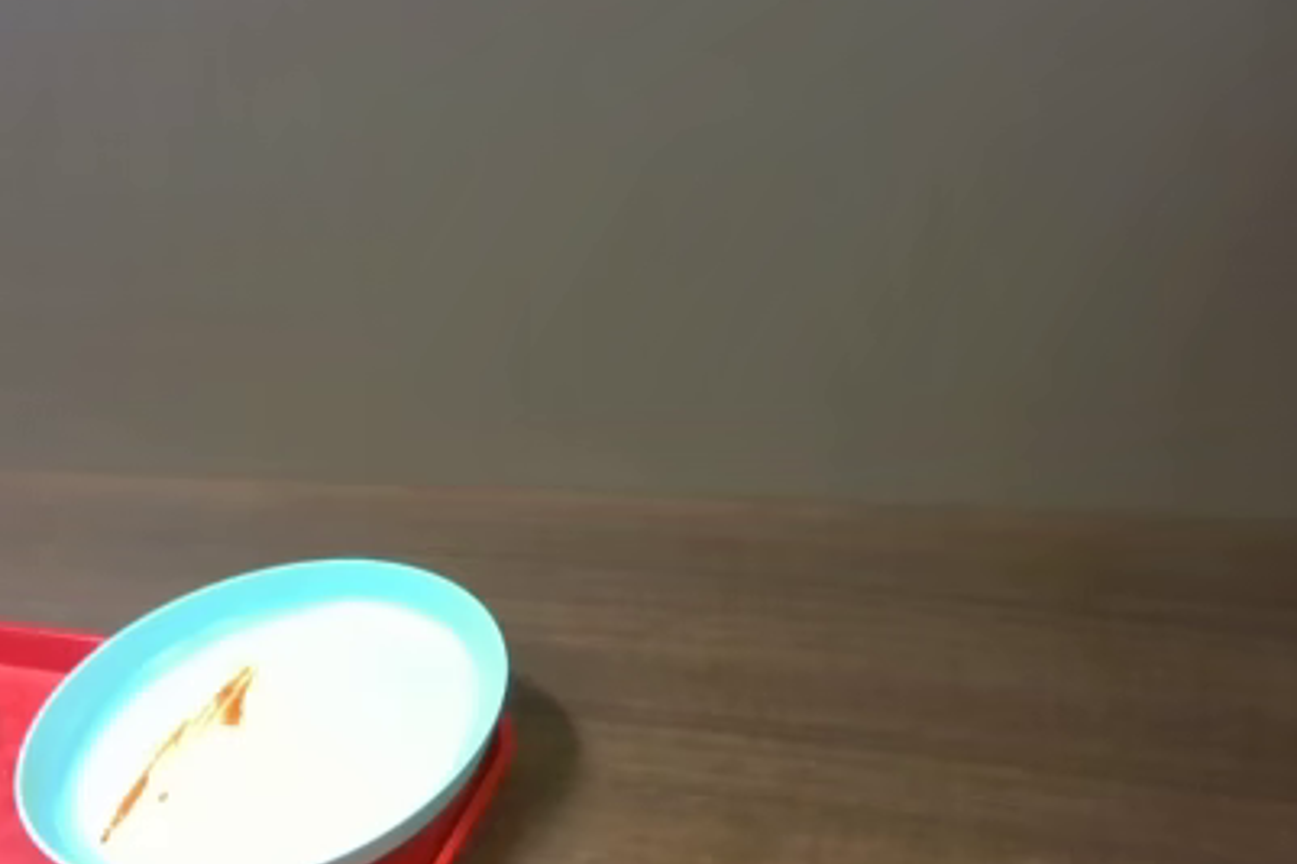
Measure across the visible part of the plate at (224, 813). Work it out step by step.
Real size ~ 17.9 cm
Edges: (26, 831), (501, 641)
Size in pixels = sqrt((501 - 26)**2 + (831 - 641)**2) = 512 px
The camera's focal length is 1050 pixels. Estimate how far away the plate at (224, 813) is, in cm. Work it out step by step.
Depth = focal length * real size / size in pixels = 1050 * 17.9 / 512 = 36.7 cm
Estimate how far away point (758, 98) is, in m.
0.523
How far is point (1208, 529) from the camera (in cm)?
54.8
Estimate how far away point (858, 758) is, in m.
0.397
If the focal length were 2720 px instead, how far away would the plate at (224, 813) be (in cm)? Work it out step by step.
Depth = focal length * real size / size in pixels = 2720 * 17.9 / 512 = 95.1 cm
